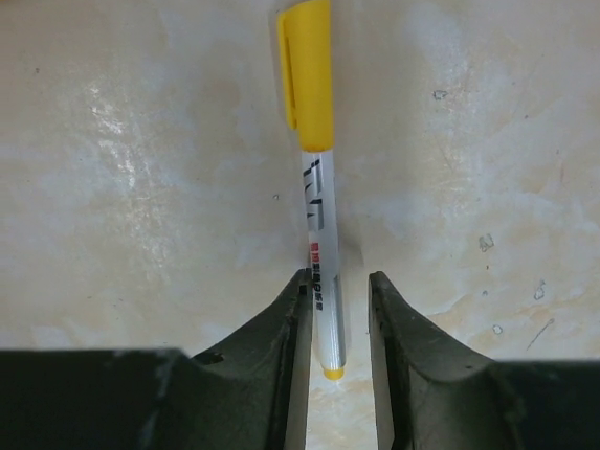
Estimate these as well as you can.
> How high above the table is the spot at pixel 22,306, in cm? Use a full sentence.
The spot at pixel 22,306 is 0 cm above the table.
